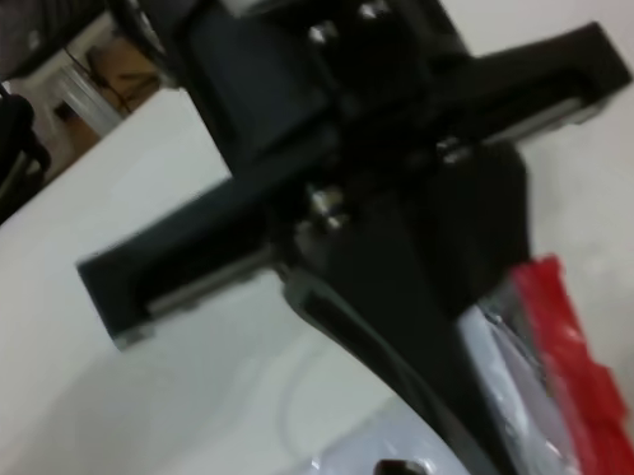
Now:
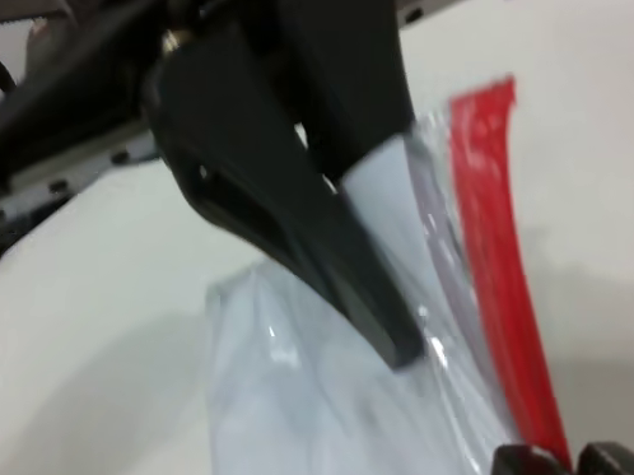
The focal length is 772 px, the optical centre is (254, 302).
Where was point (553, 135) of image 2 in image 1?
[621, 126]
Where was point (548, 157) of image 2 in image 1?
[617, 149]
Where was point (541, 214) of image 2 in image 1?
[615, 207]
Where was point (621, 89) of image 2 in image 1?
out of view
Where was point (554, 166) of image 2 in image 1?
[625, 158]
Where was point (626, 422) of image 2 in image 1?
out of view
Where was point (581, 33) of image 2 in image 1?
out of view
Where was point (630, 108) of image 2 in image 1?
out of view
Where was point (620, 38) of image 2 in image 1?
out of view
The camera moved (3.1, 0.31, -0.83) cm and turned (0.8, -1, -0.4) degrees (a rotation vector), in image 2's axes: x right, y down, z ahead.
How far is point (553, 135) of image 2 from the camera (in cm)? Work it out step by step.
Same point in image 1: (621, 126)
Lens distortion: small
Corrected for the turn = (621, 126) rotated by (-0.8, 1, 0.4) degrees = (638, 138)
Disparity in x = 638 - 553 = 85 px
Pixels from centre = 638 - 254 = 384 px
Depth = (focal length * move right - pixels from centre * move ahead) / disparity = (772 * 3.1 - 384 * (-0.83)) / 85 = (2393.2 - (-318.72)) / 85 = 2711.92 / 85 = 31.9 cm
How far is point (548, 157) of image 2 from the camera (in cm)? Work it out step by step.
Same point in image 1: (617, 149)
Lens distortion: small
Corrected for the turn = (617, 149) rotated by (-0.8, 1, 0.4) degrees = (634, 162)
Disparity in x = 634 - 548 = 86 px
Pixels from centre = 634 - 254 = 380 px
Depth = (focal length * move right - pixels from centre * move ahead) / disparity = (772 * 3.1 - 380 * (-0.83)) / 86 = (2393.2 - (-315.4)) / 86 = 2708.6 / 86 = 31.5 cm
